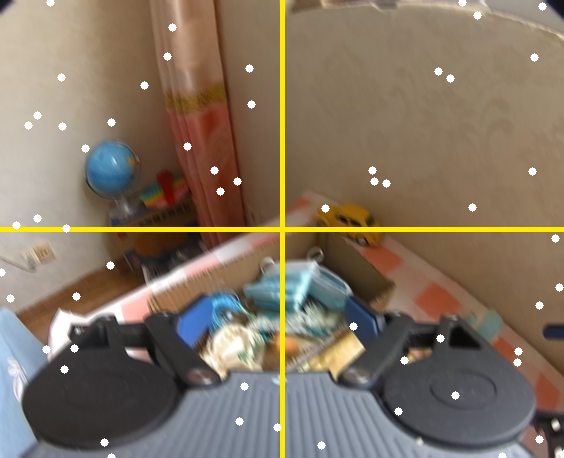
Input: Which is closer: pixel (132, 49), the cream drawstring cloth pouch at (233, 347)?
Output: cream drawstring cloth pouch at (233, 347)
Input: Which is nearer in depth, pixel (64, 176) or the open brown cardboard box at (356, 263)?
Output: open brown cardboard box at (356, 263)
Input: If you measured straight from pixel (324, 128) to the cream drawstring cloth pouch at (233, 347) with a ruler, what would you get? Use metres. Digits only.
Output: 0.384
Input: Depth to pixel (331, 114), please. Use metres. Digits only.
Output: 0.408
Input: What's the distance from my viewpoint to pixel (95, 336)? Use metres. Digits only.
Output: 0.075
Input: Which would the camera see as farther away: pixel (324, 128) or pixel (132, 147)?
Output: pixel (132, 147)
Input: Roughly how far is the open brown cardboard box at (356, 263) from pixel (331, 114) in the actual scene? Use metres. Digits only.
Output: 0.263
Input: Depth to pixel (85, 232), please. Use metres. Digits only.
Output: 0.928
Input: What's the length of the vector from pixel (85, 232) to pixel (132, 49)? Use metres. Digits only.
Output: 0.795
